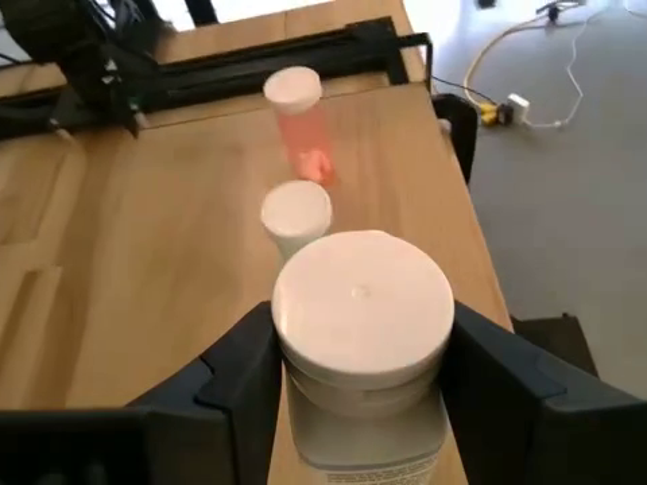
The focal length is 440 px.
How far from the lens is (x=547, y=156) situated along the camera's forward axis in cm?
153.3

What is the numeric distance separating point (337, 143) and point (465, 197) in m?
0.09

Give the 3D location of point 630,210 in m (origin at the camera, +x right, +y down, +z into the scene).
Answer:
(0.962, -0.099, 1.371)

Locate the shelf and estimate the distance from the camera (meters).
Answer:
(80, 256), 0.443 meters

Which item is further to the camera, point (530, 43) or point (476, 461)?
point (530, 43)

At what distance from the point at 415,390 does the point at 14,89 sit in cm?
78.2

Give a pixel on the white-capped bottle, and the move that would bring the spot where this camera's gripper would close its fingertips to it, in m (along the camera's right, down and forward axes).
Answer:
[363,354], offset (-0.002, 0.003, -0.025)

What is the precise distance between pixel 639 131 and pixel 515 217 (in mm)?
601

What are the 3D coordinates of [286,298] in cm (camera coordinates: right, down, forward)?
(-0.8, 1.2, 9.3)

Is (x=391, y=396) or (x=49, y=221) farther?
(x=49, y=221)

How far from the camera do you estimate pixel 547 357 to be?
0.07 meters

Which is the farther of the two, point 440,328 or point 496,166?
point 496,166

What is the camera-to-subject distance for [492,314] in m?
0.20

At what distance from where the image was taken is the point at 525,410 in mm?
62

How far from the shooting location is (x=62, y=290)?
1.387ft

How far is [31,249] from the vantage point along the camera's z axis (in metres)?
0.46

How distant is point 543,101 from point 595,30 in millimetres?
520

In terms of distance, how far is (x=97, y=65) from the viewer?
51.6 cm

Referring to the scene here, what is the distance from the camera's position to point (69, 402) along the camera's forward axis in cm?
35.8
